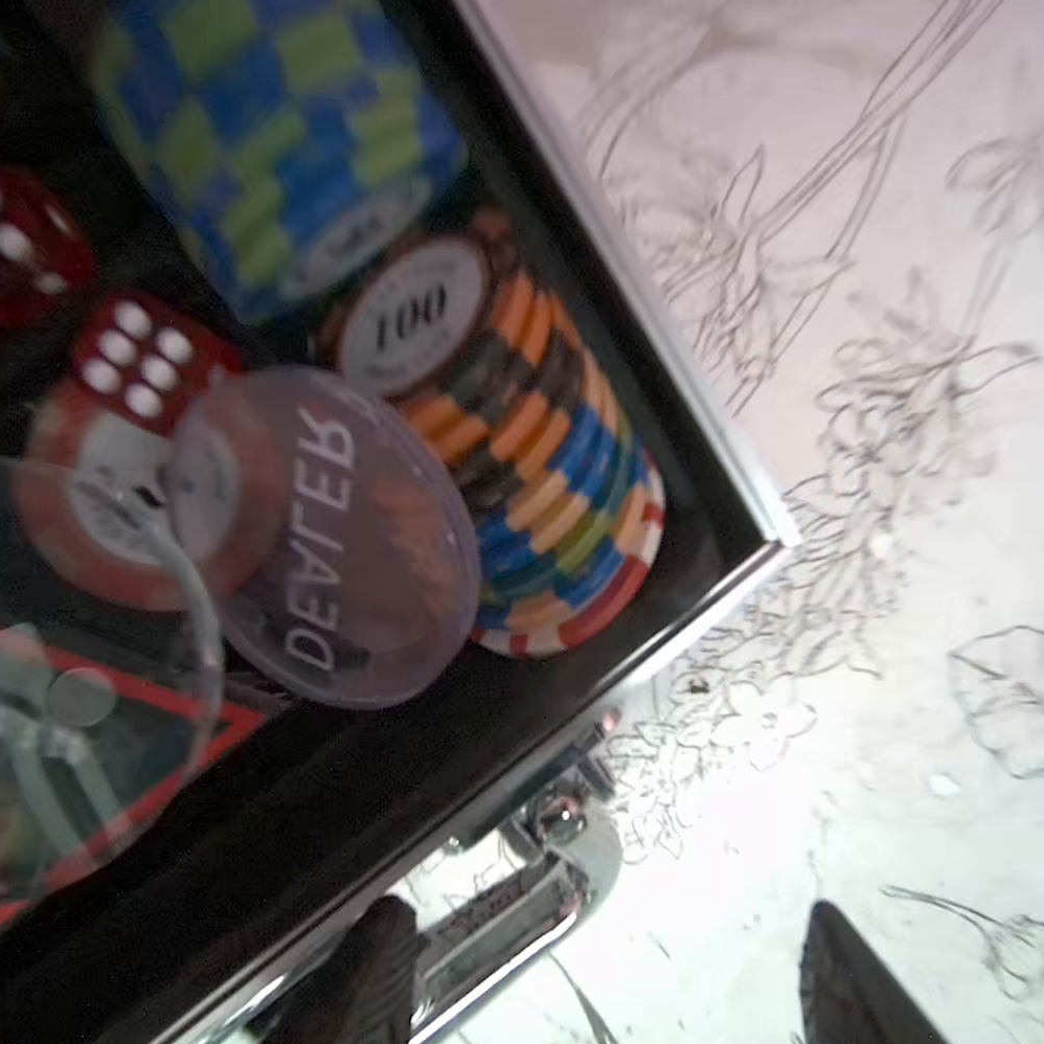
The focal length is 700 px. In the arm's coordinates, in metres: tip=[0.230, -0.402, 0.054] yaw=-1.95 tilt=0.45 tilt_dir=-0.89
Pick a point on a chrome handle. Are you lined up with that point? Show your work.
Chrome handle: at (529, 906)
Going straight down, the gripper lands at: (559, 797)
Gap right in the picture: about -0.005 m
Gap up in the picture: about -0.022 m
Picture right, in the arm's axes = (cos(yaw), sin(yaw)) = (cos(-1.95), sin(-1.95)) = (-0.370, -0.929)
Picture up, in the arm's axes = (-sin(yaw), cos(yaw)) = (0.929, -0.370)
Move = gap right * picture right + gap up * picture up = -0.005 * (-0.370, -0.929) + (-0.022) * (0.929, -0.370) = (-0.019, 0.013) m
Target = tip + move = (0.230, -0.402) + (-0.019, 0.013) = (0.211, -0.389) m
Length of the move = sqrt((-0.019)^2 + 0.013^2) = 0.023 m
Lined up (within 0.02 m)? 0.023 >= 0.02, so no
